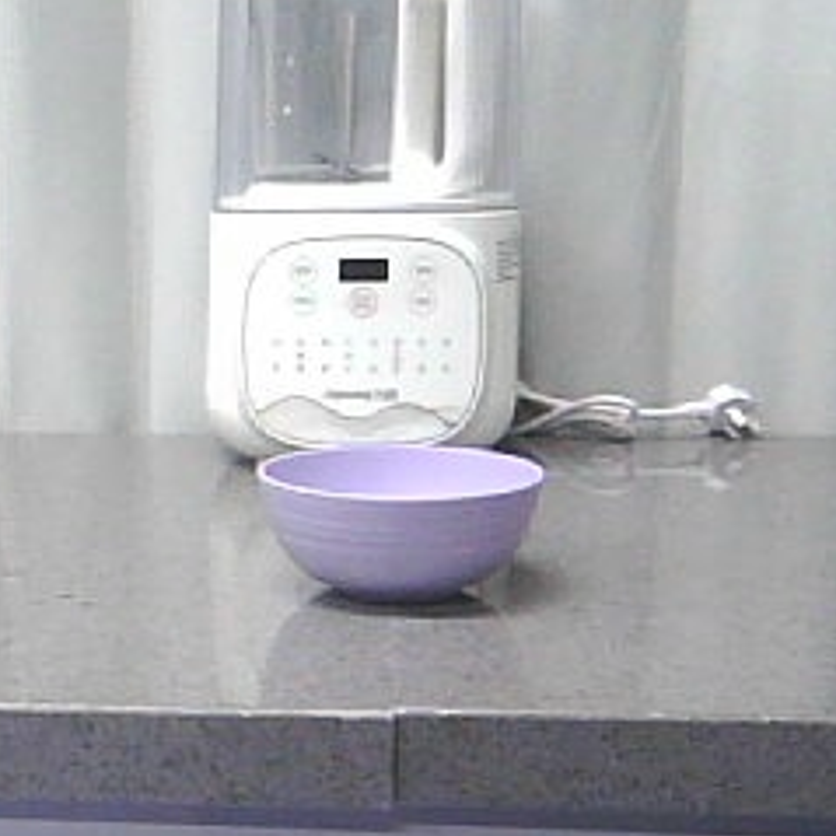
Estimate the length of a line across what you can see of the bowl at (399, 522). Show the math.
True span ≈ 11.7 cm
Edge pixels: (271, 522), (529, 522)
Apparent span = 529 − 271 = 258 px
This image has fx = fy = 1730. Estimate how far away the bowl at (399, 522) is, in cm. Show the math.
Distance = focal length × true span ÷ apparent span = 1730 × 11.7 ÷ 258 = 78.5 cm
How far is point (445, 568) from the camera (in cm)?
77.7
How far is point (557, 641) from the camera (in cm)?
74.7
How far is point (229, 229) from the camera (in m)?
1.098
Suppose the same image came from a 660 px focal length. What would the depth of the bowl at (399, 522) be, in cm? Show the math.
Distance = focal length × true span ÷ apparent span = 660 × 11.7 ÷ 258 = 29.9 cm
